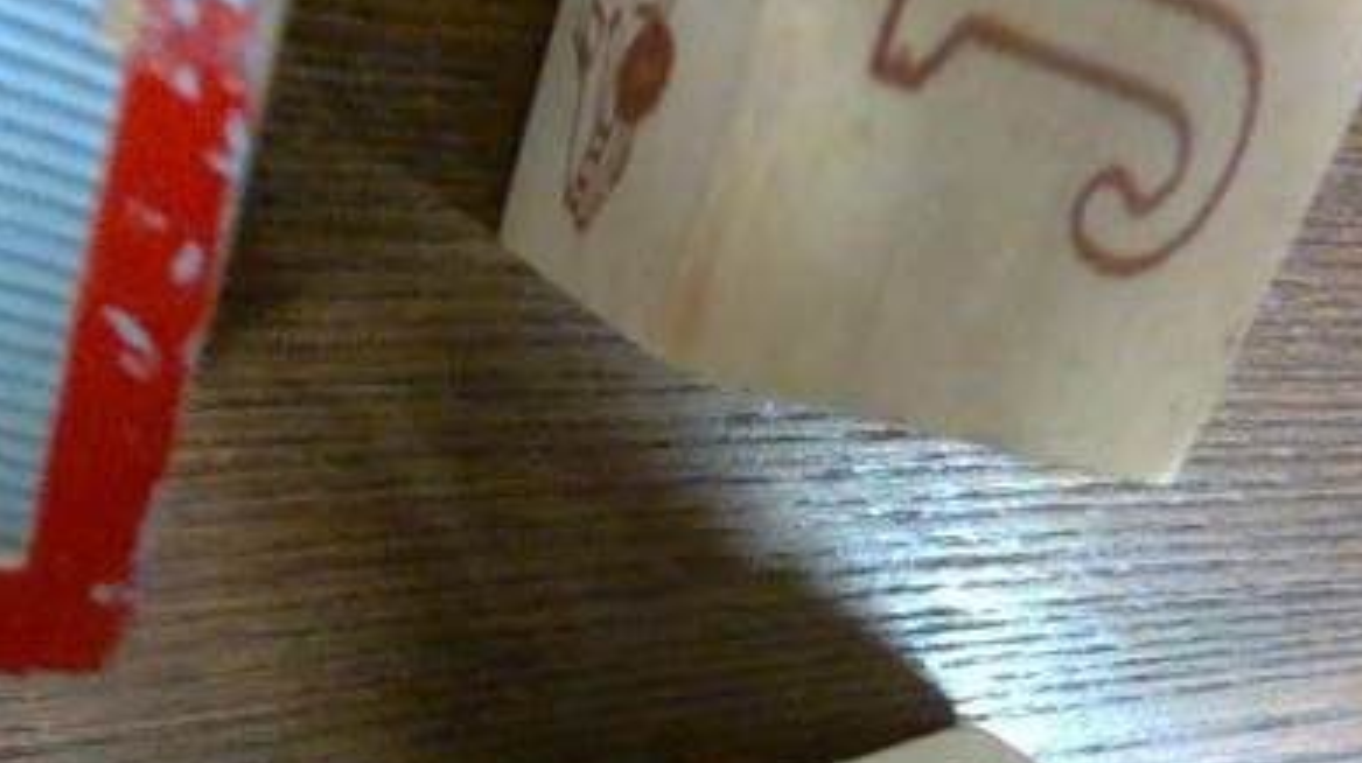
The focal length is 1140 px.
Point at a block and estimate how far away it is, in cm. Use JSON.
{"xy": [933, 141], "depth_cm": 4.4}
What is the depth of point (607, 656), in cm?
8.6
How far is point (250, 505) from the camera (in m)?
0.073
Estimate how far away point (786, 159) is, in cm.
4.3
